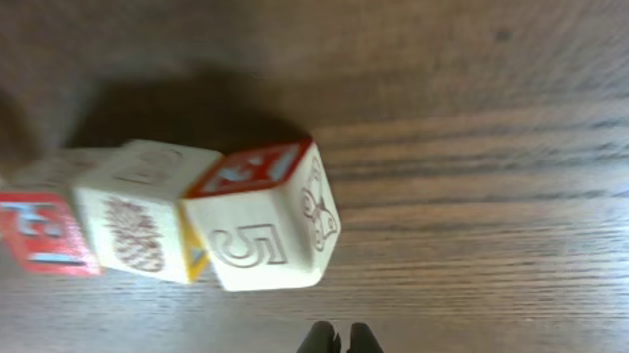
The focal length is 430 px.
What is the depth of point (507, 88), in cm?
10.8
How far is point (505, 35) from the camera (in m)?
0.102
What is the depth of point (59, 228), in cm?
12.4
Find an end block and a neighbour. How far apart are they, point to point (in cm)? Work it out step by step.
End block: pixel (265, 232), depth: about 10.7 cm
Neighbour: pixel (136, 219), depth: about 11.6 cm
Difference in the image plane: about 3.6 cm
Depth difference = 11.6 - 10.7 = 0.9 cm
Straight-line distance = sqrt(difference in the image plane^2 + depth difference^2) = sqrt(3.6^2 + 0.9^2) = 3.7 cm
